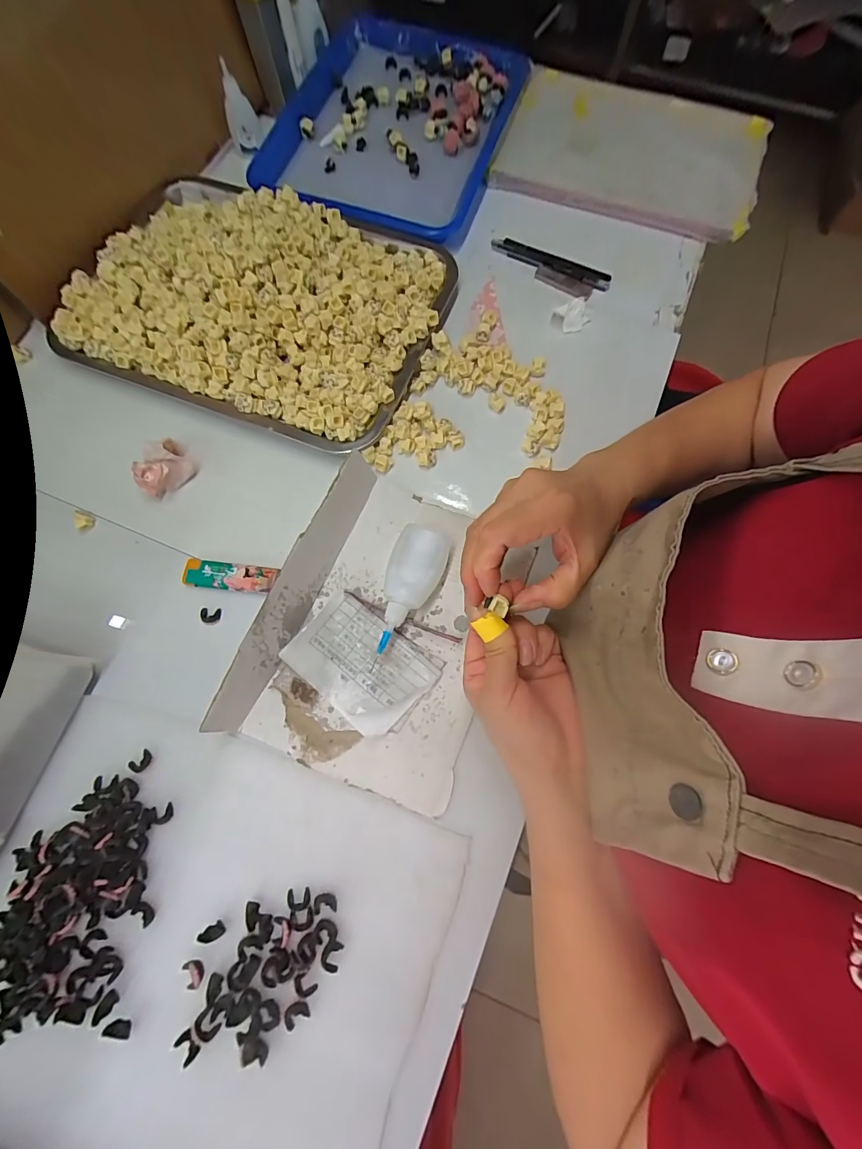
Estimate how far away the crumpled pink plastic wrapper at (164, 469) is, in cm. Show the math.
Opposite edges: (139, 488), (187, 452)
Actual size ≈ 5.2 cm
Size in the image = √((187 - 139)² + (488 - 452)²) = 60 px
Focal length ≈ 400 px
Depth = focal length · actual size / size in the image = 400 · 5.2 / 60 = 34.7 cm
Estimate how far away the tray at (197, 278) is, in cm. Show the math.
Opposite edges: (69, 280), (404, 397)
Actual size ≈ 33.9 cm
Size in the image = √((404 - 69)² + (397 - 280)²) = 355 px
Depth = focal length · actual size / size in the image = 400 · 33.9 / 355 = 38.2 cm
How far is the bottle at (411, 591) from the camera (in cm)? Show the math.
Opposite edges: (418, 525), (378, 658)
Actual size ≈ 11.1 cm
Size in the image = √((418 - 378)² + (658 - 525)²) = 139 px
Depth = focal length · actual size / size in the image = 400 · 11.1 / 139 = 31.9 cm
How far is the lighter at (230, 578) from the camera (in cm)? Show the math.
Opposite edges: (183, 571), (274, 582)
Actual size ≈ 7.7 cm
Size in the image = √((274 - 183)² + (582 - 571)²) = 92 px
Depth = focal length · actual size / size in the image = 400 · 7.7 / 92 = 33.5 cm
